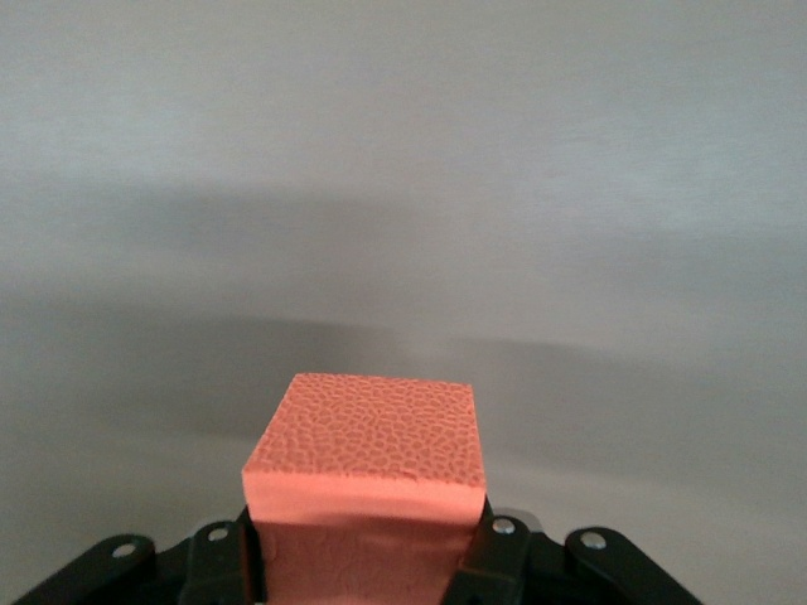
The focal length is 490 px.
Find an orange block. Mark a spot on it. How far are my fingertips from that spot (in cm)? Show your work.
Where the fingertips would meet: pixel (374, 482), depth ≈ 16.4 cm
Orange block: pixel (366, 475), depth ≈ 11.4 cm
Forward = object depth − fingertip depth = 11.4 − 16.4 = -5.0 cm
Right of the fingertips ≈ 0.1 cm
Down from the fingertips ≈ -2.0 cm
Straight-line distance = √(forward² + right² + down²) = √((-5.0)² + 0.1² + (-2.0)²) = 5.4 cm
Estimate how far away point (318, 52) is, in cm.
24.6
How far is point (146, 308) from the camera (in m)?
0.274
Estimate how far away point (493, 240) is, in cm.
26.0
